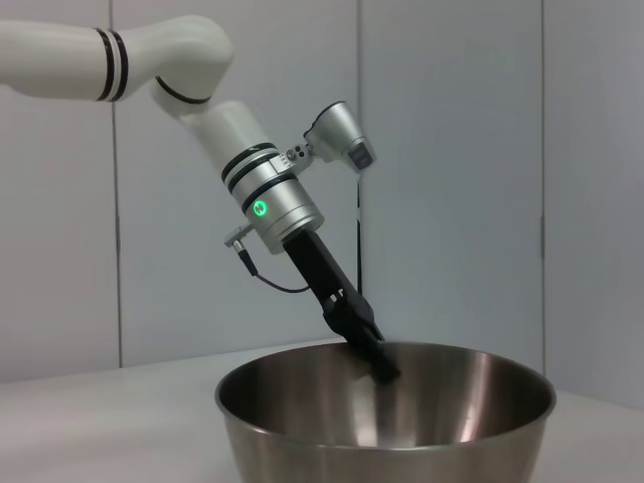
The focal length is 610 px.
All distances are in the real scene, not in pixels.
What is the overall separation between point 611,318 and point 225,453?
1.367 ft

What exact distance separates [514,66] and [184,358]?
1.999 ft

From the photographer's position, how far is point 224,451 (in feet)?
1.764

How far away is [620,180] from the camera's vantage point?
628mm

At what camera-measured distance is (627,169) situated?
0.621m

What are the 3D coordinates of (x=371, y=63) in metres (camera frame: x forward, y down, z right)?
(0.993, -0.291, 0.070)

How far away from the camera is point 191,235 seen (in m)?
0.903

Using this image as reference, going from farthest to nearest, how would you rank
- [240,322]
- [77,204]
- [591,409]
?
[240,322], [77,204], [591,409]

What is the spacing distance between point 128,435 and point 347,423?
0.222 m

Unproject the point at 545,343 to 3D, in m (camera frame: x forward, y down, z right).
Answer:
(0.725, 0.119, 0.257)

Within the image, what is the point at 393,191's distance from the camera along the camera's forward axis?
0.963 meters

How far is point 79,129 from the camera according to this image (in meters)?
0.814

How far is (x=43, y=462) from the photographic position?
516 millimetres

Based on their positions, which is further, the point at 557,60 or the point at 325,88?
the point at 325,88

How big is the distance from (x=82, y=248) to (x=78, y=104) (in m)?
0.191

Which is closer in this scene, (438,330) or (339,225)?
(438,330)

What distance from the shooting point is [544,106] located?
0.703 meters

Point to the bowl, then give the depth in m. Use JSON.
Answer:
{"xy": [392, 423], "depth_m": 0.504}
